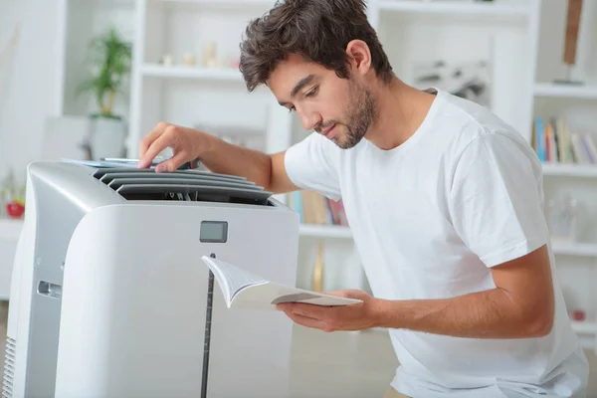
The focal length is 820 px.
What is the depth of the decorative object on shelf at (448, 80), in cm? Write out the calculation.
Edge pixels: (412, 82), (489, 83)
Physical size ≈ 37.8 cm
Size in pixels = √((489 - 412)² + (83 - 82)²) = 77 px
Distance from the camera = focal length × physical size / size in pixels = 820 × 37.8 / 77 = 402.5 cm
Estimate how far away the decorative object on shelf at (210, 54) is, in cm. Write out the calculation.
Edge pixels: (210, 41), (210, 67)
Physical size ≈ 13.1 cm
Size in pixels = 67 - 41 = 26 px
Distance from the camera = focal length × physical size / size in pixels = 820 × 13.1 / 26 = 413.2 cm
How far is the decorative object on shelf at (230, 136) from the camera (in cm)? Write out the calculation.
Edge pixels: (195, 127), (266, 138)
Physical size ≈ 36.7 cm
Size in pixels = √((266 - 195)² + (138 - 127)²) = 72 px
Distance from the camera = focal length × physical size / size in pixels = 820 × 36.7 / 72 = 418.0 cm
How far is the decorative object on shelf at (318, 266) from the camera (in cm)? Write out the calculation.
Edge pixels: (319, 242), (318, 291)
Physical size ≈ 24.5 cm
Size in pixels = √((319 - 318)² + (291 - 242)²) = 49 px
Distance from the camera = focal length × physical size / size in pixels = 820 × 24.5 / 49 = 410.0 cm
